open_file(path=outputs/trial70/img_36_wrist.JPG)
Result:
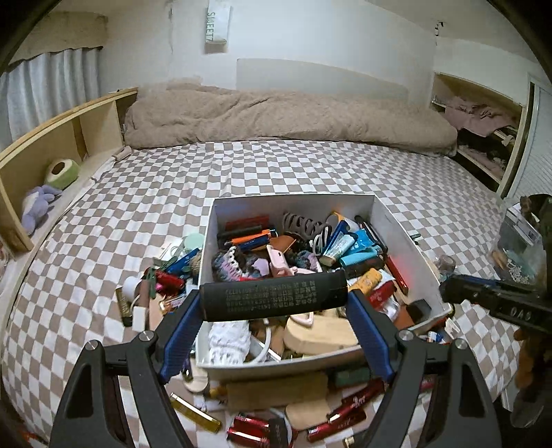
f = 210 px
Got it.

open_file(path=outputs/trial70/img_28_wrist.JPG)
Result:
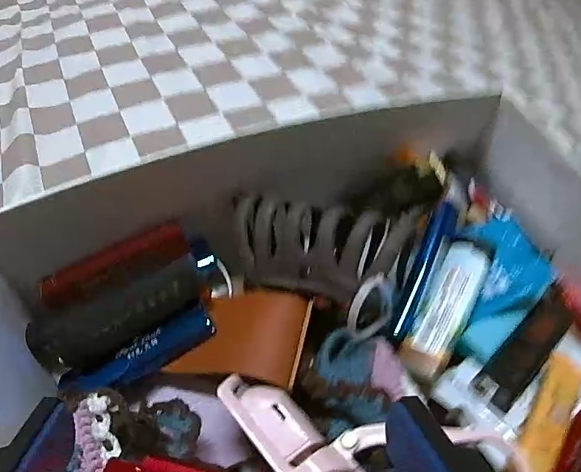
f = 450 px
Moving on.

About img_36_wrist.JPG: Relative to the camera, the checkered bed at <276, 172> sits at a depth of 65.3 cm.
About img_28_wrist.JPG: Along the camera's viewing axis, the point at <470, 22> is 57.4 cm out.
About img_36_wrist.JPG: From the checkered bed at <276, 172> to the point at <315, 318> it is 51.6 cm.
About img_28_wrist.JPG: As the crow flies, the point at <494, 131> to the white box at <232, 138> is 18.4 cm.
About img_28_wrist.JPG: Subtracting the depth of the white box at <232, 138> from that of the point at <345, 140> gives 3.5 cm.
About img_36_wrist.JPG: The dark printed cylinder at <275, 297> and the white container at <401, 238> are 29.5 cm apart.
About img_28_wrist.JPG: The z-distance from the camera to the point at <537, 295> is 22.0 cm.
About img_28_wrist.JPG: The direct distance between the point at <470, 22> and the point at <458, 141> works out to 41.7 cm.
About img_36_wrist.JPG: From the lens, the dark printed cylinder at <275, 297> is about 10.6 cm away.
